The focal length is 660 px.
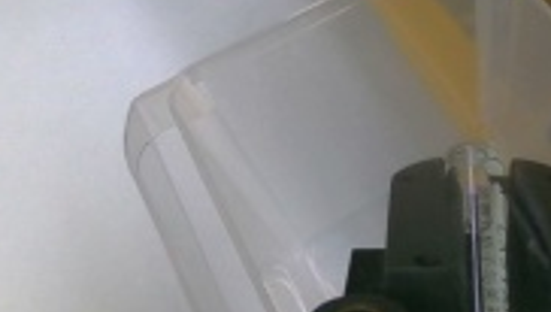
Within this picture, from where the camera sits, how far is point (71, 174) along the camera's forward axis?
0.252 m

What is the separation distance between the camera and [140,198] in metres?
0.239

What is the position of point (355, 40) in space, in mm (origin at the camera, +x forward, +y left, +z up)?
(133, -17, 23)

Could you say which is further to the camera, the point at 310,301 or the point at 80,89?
the point at 80,89

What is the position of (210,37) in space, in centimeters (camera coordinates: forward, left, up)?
(27.0, 2.3, 4.6)

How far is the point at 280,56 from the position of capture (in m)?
0.126

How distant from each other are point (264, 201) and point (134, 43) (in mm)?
94

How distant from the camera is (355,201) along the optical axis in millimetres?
216

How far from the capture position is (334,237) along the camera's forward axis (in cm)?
21.2

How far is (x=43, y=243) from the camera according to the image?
0.239m

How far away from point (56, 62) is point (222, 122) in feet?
0.561

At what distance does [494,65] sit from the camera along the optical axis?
14.7 cm

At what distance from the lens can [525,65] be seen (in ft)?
0.434

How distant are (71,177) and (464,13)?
161 mm

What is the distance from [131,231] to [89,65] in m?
0.078

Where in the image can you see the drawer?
[386,86]
